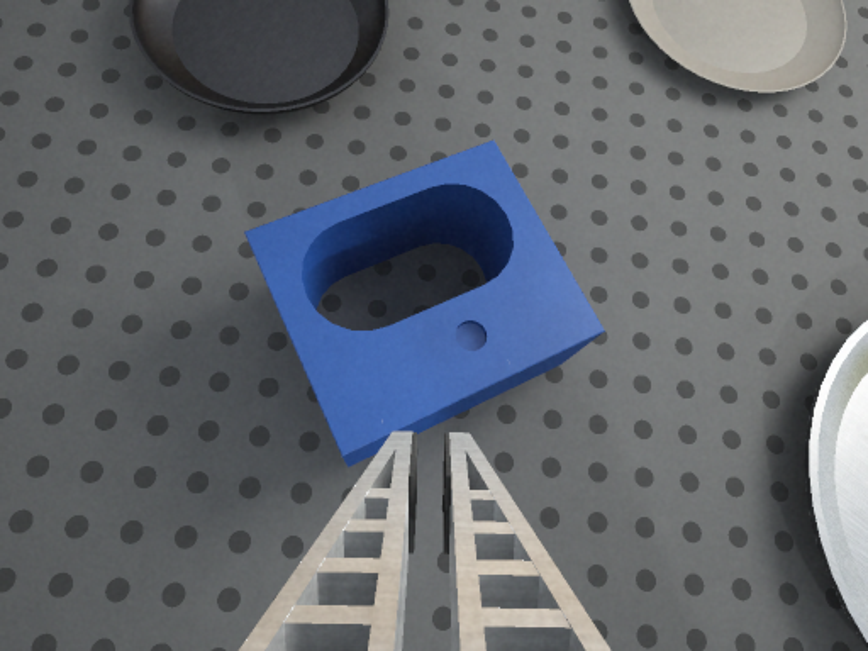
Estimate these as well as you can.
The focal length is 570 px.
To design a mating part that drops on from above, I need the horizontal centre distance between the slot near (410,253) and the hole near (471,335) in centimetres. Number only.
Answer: 4.2
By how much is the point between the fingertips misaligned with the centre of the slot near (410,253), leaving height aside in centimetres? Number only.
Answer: 9.2
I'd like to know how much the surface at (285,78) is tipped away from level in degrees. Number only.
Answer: 0
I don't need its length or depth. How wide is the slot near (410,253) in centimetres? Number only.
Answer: 4.9
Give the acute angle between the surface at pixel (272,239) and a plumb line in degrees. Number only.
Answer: 90
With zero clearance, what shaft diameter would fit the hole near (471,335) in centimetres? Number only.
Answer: 1.3
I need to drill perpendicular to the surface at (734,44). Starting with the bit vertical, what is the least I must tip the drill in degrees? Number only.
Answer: 0
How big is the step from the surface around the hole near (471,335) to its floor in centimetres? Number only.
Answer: 0.3
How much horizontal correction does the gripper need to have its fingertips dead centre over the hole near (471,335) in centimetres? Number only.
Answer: 6.3
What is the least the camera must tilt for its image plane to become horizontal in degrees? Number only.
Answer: 19
